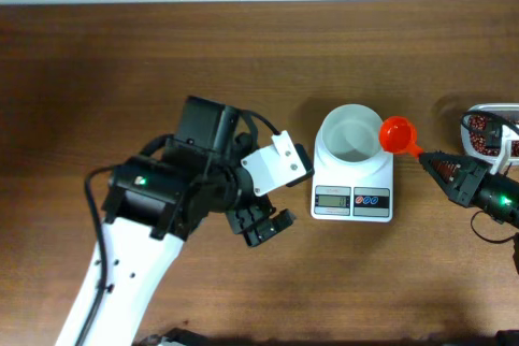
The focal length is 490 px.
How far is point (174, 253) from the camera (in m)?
0.460
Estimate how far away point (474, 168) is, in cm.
68.2
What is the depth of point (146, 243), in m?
0.429
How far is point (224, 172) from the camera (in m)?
0.559
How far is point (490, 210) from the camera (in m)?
0.672
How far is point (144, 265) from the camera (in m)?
0.426
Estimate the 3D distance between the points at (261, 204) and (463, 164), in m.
0.293
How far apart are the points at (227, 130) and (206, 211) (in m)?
0.090
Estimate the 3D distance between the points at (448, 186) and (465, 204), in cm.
5.0
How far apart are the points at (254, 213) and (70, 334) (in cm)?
24.5
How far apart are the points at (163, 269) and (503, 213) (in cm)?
44.3
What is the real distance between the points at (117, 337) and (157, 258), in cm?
7.1
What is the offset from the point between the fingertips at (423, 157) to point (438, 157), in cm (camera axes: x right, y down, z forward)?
1.8, 0.0, -1.8
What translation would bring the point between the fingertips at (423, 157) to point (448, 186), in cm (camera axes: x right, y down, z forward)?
2.7, 4.1, -3.9
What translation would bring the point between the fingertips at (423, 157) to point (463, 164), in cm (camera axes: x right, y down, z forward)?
4.6, 1.0, -4.9
